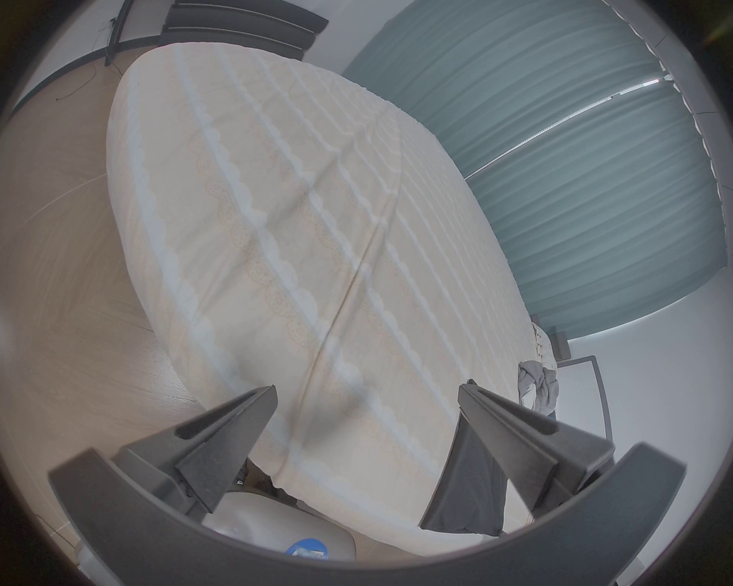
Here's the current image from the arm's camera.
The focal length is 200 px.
- Which one is deeper in the image, the spot at pixel (463, 440) or the spot at pixel (252, 261)? Reply in plain English.
- That would be the spot at pixel (463, 440).
- Which one is deeper in the image, the spot at pixel (316, 346) or the spot at pixel (391, 136)? Reply in plain English.
- That would be the spot at pixel (391, 136).
- Which one is deeper in the image, the spot at pixel (310, 218) or the spot at pixel (445, 323)? Reply in plain English.
- That would be the spot at pixel (445, 323).
- Camera distance of the spot at pixel (225, 226)? Reply in plain English.
- Looks like 0.129 meters.
